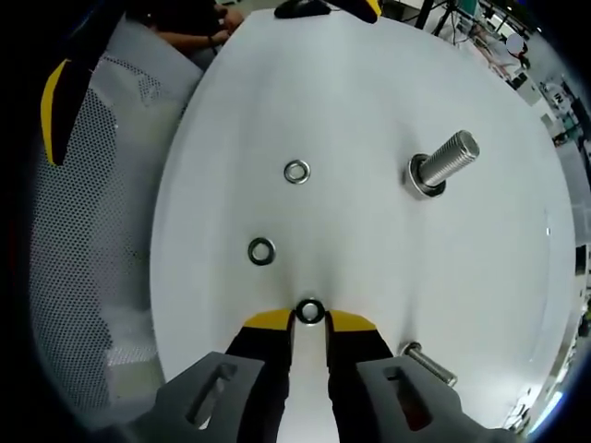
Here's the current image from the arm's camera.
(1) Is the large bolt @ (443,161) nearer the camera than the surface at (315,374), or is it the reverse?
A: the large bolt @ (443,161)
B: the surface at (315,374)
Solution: A: the large bolt @ (443,161)
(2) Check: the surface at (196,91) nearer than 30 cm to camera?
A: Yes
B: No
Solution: A: Yes
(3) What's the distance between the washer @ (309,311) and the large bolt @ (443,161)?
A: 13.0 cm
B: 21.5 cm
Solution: A: 13.0 cm
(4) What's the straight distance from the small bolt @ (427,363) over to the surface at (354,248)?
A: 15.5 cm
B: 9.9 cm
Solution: B: 9.9 cm
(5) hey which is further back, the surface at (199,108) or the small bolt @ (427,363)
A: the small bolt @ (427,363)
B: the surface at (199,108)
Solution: B: the surface at (199,108)
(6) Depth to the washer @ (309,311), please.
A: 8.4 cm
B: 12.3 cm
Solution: B: 12.3 cm
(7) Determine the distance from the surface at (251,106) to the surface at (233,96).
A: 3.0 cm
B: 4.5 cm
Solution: A: 3.0 cm
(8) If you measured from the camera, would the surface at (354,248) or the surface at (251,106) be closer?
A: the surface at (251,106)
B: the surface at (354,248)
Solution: B: the surface at (354,248)
